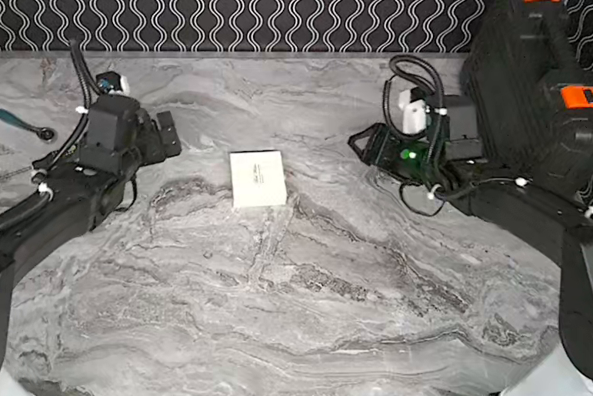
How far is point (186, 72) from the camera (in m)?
1.207
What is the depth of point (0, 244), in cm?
50.8
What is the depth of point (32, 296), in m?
0.901
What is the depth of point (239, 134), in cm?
110.4
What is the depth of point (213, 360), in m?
0.845
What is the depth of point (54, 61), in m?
1.222
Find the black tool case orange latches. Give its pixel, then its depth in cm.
(547, 118), 81.4 cm
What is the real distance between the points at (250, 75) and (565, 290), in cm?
77.0
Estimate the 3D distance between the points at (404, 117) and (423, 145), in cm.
6.8
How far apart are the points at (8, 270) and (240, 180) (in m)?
0.571
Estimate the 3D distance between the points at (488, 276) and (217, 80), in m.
0.608
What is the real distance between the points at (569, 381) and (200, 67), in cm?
84.1
